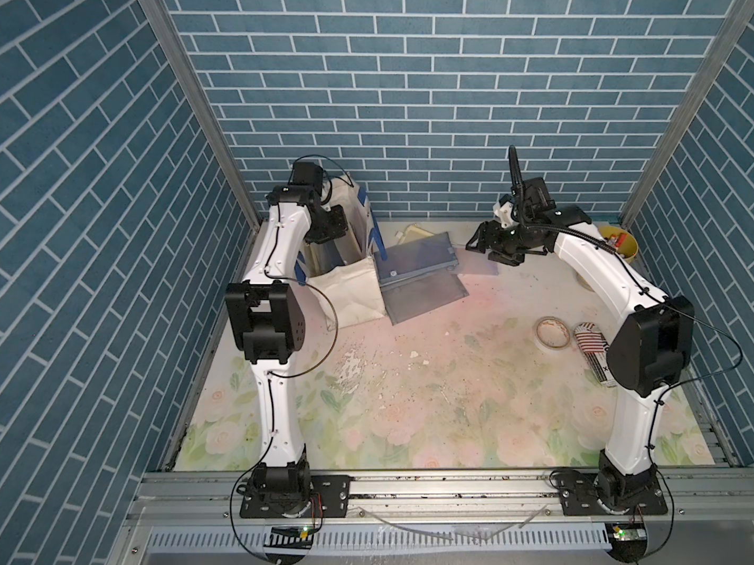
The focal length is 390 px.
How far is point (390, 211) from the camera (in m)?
1.254
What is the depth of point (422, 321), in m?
1.014
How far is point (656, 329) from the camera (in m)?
0.504
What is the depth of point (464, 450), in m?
0.810
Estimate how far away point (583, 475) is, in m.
0.772
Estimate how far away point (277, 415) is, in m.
0.628
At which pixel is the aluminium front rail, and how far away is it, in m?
(529, 498), 0.768 m
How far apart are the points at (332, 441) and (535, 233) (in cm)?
60.0
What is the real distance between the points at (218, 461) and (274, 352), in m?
0.382
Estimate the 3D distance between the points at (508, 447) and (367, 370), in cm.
35.6
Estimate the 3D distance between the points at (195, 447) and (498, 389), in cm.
66.0
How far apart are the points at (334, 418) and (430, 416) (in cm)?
21.0
